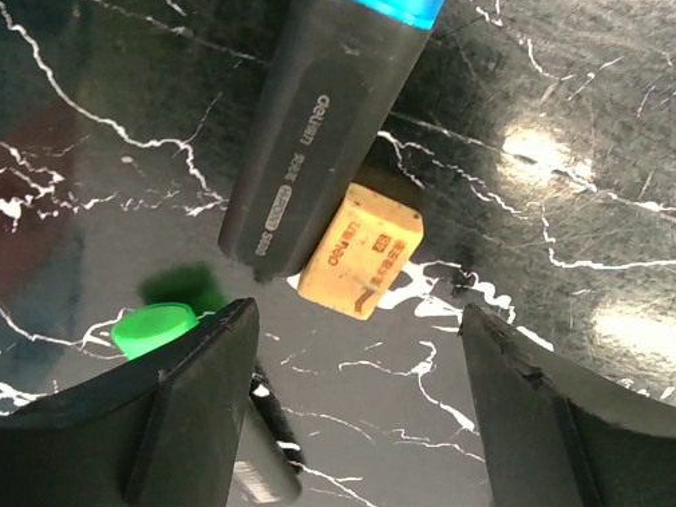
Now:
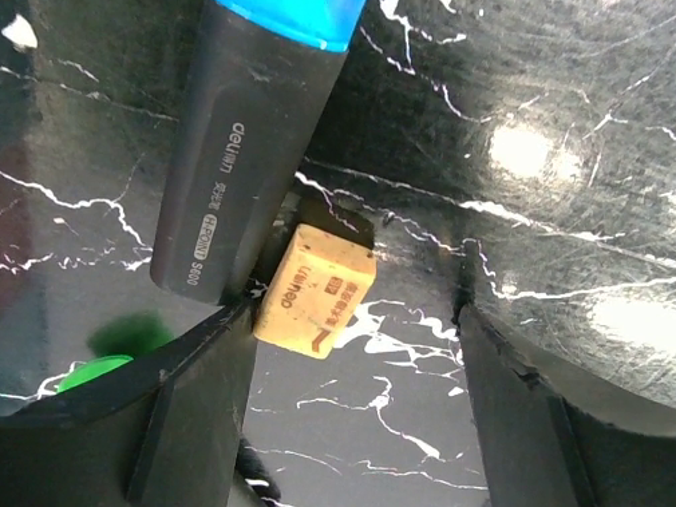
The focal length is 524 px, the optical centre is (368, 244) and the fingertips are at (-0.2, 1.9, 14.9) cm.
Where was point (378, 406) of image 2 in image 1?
[419, 372]
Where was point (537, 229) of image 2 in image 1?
[602, 196]
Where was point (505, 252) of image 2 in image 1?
[567, 217]
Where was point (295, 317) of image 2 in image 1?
[340, 275]
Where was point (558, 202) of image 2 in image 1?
[627, 169]
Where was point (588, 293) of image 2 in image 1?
[644, 266]
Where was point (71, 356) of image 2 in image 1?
[120, 303]
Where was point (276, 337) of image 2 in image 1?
[320, 296]
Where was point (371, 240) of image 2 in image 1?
[435, 197]
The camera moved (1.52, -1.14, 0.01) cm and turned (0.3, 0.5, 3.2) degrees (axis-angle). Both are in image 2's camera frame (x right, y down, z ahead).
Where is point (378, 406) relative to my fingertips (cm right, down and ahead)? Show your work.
In image 1: (419, 372)
Lens distortion: small
With the camera's turn undone = (419, 372) rotated by (-0.3, -0.5, -3.2) degrees = (422, 372)
Parallax in x = 422 − 378 = 44 px
Pixels from centre = 422 − 368 = 54 px
Depth = (focal length × move right − pixels from centre × move ahead) / parallax = (524 × 1.52 − 54 × 0.01) / 44 = (796.48 − 0.54) / 44 = 795.94 / 44 = 18.1 cm
Right of the camera = (x − centre x) × depth / focal length = (378 − 368) × 18.1 / 524 = 0.3 cm
Down from the camera = (y − centre y) × depth / focal length = (406 − 244) × 18.1 / 524 = 5.6 cm
Offset = (right, down, depth) − fingertips = (0.3, 5.6, 18.1) − (-0.2, 1.9, 14.9) = (0.5, 3.7, 3.2) cm
Between the fingers? no
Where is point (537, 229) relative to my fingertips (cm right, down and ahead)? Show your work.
In image 1: (602, 196)
Lens distortion: small
With the camera's turn undone = (602, 196) rotated by (-0.3, -0.5, -3.2) degrees = (593, 186)
Parallax in x = 593 − 537 = 56 px
Pixels from centre = 593 − 368 = 225 px
Depth = (focal length × move right − pixels from centre × move ahead) / parallax = (524 × 1.52 − 225 × 0.01) / 56 = (796.48 − 2.25) / 56 = 794.23 / 56 = 14.2 cm
Right of the camera = (x − centre x) × depth / focal length = (537 − 368) × 14.2 / 524 = 4.6 cm
Down from the camera = (y − centre y) × depth / focal length = (229 − 244) × 14.2 / 524 = -0.4 cm
Offset = (right, down, depth) − fingertips = (4.6, -0.4, 14.2) − (-0.2, 1.9, 14.9) = (4.8, -2.3, -0.7) cm
Between the fingers? no
